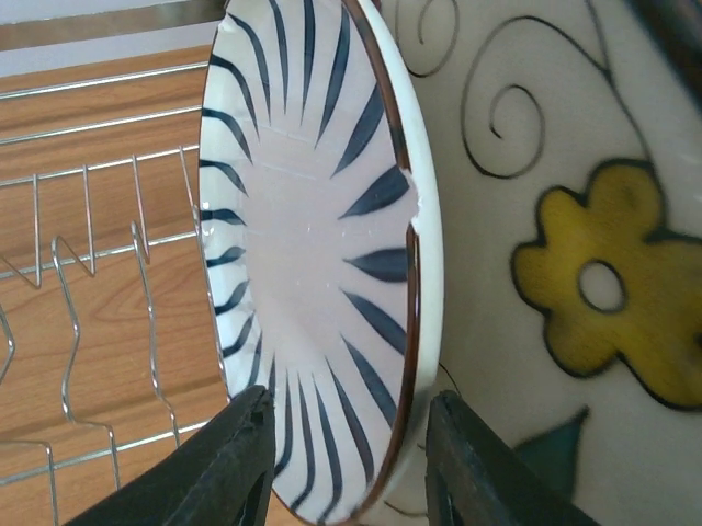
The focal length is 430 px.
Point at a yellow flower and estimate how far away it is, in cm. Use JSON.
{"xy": [612, 279], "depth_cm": 8.5}
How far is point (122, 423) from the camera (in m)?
0.244
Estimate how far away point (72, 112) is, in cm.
30.9
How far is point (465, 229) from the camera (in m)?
0.121
